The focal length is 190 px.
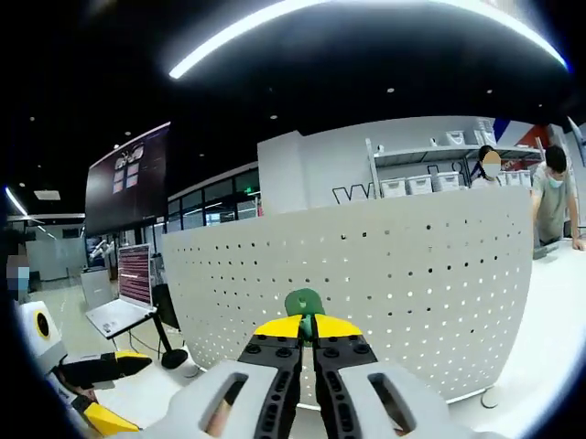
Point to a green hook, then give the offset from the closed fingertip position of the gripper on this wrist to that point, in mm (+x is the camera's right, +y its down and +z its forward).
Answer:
(304, 302), offset (-11, -3, -4)

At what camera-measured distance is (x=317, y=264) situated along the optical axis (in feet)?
0.777

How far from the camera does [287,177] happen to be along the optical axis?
9.147 feet

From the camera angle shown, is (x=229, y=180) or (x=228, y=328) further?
(x=229, y=180)

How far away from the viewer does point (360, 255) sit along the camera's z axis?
218 millimetres

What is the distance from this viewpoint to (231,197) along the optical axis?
3929 mm

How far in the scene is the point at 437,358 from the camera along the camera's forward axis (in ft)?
0.581

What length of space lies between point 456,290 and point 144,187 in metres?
0.800

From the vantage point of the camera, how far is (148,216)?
0.467 meters

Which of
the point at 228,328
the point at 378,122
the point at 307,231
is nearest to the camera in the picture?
the point at 307,231

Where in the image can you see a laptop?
[117, 311]

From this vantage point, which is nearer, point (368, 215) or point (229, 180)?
point (368, 215)

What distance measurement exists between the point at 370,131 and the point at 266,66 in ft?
5.750

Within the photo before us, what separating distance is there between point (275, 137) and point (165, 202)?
2.752m

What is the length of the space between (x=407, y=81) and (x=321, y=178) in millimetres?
1897

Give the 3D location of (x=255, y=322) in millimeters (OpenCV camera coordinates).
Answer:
(-79, 156, 276)

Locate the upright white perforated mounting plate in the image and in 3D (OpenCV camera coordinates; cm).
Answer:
(412, 274), at (12.7, 5.8, 19.6)

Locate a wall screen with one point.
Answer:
[128, 179]

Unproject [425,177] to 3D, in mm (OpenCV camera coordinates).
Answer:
(1346, -527, 1805)

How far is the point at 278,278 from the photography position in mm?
257

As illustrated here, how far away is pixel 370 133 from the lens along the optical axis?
253.6 cm
